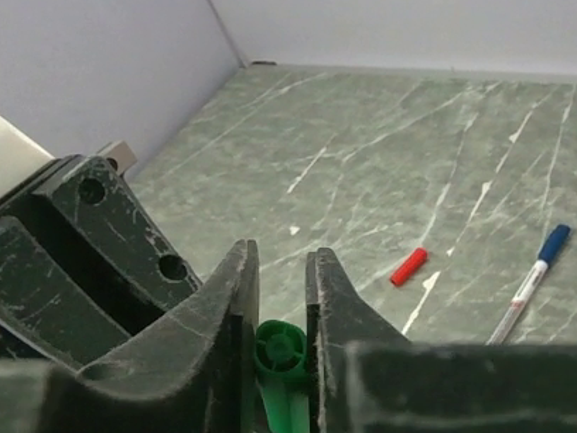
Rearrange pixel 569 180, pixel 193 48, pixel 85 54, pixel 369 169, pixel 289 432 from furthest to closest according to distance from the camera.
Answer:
1. pixel 193 48
2. pixel 85 54
3. pixel 369 169
4. pixel 569 180
5. pixel 289 432

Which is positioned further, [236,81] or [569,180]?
[236,81]

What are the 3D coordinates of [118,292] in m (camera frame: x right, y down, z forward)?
(-0.050, 0.022, 0.182)

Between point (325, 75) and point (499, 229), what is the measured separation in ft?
1.330

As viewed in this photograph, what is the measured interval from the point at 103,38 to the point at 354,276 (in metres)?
0.506

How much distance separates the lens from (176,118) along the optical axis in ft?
3.142

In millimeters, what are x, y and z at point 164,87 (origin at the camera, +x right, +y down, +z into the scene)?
(-187, -197, 929)

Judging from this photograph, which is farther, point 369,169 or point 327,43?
point 327,43

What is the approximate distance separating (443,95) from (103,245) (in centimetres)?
61.6

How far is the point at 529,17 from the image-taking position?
648mm

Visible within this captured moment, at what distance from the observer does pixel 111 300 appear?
0.595 ft

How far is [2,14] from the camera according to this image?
741 mm

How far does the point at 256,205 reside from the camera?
73.0 centimetres

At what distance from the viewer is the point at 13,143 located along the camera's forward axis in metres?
0.188

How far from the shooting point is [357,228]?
634 mm

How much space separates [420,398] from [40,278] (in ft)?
0.507

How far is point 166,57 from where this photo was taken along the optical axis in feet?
3.023

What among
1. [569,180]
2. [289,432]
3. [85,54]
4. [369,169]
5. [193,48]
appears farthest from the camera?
[193,48]

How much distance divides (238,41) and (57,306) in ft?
2.890

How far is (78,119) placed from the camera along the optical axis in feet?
2.754

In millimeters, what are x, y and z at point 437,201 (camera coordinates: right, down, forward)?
(150, -15, 612)

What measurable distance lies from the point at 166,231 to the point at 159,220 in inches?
1.18

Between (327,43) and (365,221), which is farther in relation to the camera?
(327,43)
